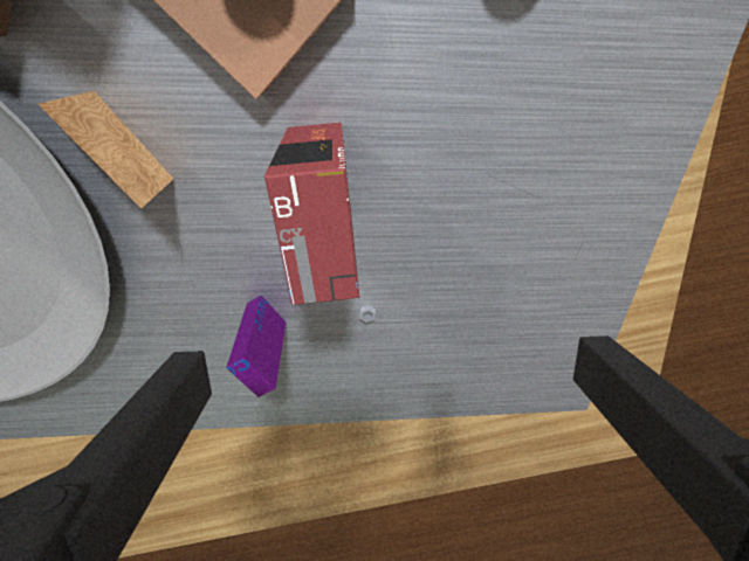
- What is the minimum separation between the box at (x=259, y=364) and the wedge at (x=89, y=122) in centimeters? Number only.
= 8
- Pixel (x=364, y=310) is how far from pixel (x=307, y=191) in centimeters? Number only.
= 14
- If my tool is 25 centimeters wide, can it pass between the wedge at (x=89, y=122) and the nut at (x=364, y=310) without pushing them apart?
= No.
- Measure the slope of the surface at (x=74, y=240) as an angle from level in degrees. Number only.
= 21
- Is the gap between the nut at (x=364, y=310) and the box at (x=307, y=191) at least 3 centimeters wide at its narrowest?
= Yes.
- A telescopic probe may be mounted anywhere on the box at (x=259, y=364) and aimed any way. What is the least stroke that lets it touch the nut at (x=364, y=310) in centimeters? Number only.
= 5
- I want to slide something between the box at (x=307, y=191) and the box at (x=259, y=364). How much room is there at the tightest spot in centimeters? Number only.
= 6
